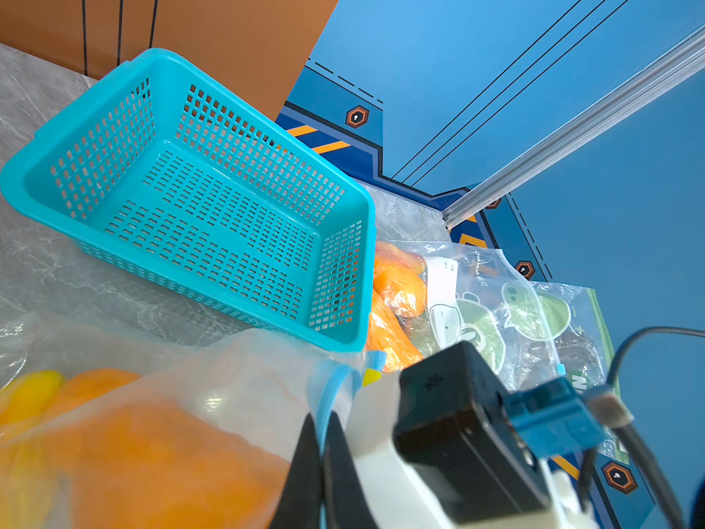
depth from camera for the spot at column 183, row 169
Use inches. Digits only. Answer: 15.8
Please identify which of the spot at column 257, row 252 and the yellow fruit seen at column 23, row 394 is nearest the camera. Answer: yellow fruit seen at column 23, row 394
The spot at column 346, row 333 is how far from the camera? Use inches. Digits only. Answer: 14.1
